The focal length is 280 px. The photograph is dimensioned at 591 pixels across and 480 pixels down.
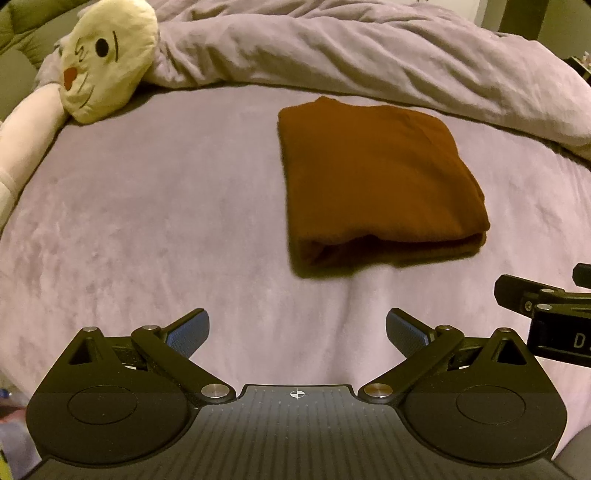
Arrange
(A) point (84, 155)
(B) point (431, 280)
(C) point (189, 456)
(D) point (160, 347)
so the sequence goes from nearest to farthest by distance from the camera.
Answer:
1. (C) point (189, 456)
2. (D) point (160, 347)
3. (B) point (431, 280)
4. (A) point (84, 155)

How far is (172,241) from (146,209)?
7.1 cm

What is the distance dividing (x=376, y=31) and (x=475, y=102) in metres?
0.233

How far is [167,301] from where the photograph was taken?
0.257 metres

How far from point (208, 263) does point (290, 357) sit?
0.419 feet

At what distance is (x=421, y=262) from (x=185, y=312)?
0.816ft

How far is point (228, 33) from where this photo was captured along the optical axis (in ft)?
1.321

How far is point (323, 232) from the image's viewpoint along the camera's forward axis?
24.1 centimetres

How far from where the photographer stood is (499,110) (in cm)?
38.6

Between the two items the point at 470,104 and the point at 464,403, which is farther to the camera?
the point at 470,104

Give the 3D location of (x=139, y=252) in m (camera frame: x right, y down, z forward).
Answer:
(-0.183, 0.009, 0.285)

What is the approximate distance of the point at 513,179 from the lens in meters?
0.345

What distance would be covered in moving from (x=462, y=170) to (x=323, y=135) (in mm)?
174

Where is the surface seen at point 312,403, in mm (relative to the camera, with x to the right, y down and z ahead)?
(4, 35, 53)

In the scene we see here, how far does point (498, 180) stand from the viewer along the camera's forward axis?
34.3 centimetres

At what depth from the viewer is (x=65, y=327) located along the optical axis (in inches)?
9.06

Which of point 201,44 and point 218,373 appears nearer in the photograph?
point 218,373

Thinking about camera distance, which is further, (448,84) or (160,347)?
(448,84)

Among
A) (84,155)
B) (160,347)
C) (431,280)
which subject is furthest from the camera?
(84,155)

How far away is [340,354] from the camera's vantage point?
232 mm

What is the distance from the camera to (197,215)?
1.022 feet

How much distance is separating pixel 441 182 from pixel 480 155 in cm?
19.9

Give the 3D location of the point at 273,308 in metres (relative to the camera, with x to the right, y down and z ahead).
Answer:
(-0.022, 0.061, 0.257)
